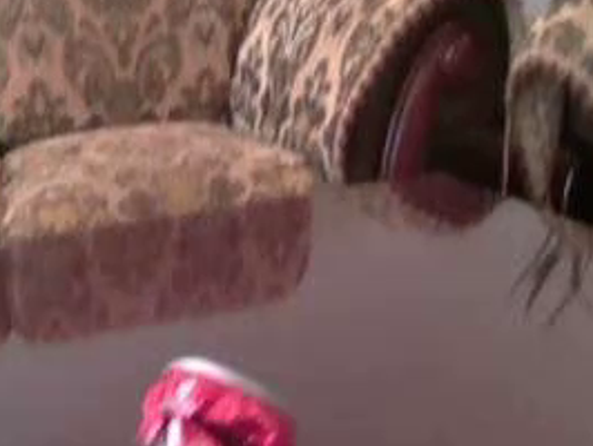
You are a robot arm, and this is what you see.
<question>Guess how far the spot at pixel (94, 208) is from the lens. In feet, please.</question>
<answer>3.3 ft.</answer>
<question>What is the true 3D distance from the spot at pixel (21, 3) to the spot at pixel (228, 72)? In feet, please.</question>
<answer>1.5 ft.</answer>
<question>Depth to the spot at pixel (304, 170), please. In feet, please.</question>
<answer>3.7 ft.</answer>
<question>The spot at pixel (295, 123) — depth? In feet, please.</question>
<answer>4.1 ft.</answer>
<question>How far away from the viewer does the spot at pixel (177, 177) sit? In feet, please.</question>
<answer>3.6 ft.</answer>
